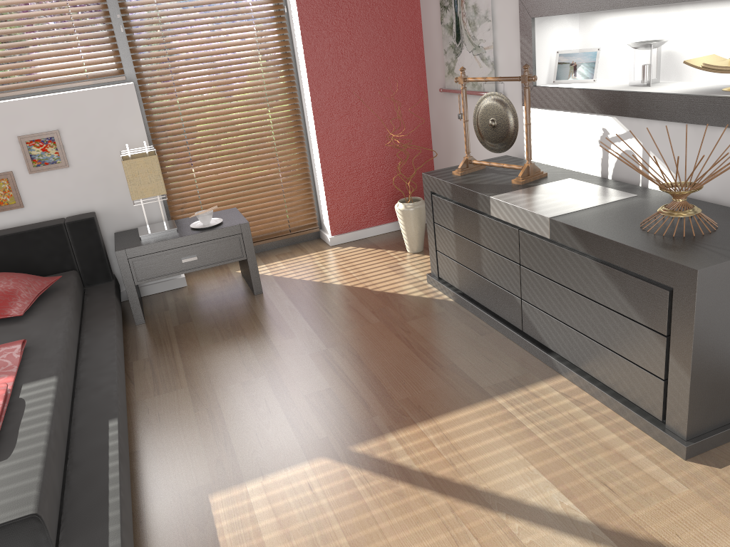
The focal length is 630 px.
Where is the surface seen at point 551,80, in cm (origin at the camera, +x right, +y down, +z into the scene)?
(91, -95, 309)

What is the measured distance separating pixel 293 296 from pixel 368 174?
3.72 feet

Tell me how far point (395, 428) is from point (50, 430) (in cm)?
111

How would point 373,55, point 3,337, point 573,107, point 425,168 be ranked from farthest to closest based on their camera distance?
point 425,168 > point 373,55 > point 573,107 > point 3,337

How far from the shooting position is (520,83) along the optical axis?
3.20 metres

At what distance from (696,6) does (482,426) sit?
5.93 feet

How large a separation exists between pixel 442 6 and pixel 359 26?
1.71 feet

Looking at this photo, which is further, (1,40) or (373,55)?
(373,55)

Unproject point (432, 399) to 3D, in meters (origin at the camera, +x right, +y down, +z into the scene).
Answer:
(0.25, 0.47, 2.38)

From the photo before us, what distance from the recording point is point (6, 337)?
2.64m

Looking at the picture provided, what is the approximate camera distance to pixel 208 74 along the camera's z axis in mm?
3804

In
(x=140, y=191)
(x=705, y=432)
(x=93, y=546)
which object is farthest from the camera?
(x=140, y=191)

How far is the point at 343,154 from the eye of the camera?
13.4 feet

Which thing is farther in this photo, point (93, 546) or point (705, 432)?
point (705, 432)

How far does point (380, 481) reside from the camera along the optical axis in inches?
78.0

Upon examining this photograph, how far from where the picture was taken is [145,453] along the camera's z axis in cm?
228

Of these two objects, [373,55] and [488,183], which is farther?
[373,55]

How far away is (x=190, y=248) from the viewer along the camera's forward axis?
11.1ft

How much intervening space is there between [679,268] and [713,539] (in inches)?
28.0

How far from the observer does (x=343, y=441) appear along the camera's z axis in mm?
2200

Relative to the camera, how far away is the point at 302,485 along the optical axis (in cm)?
201

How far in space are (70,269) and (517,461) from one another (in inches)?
102

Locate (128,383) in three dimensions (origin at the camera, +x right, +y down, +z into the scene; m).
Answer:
(-1.04, 0.49, 2.79)
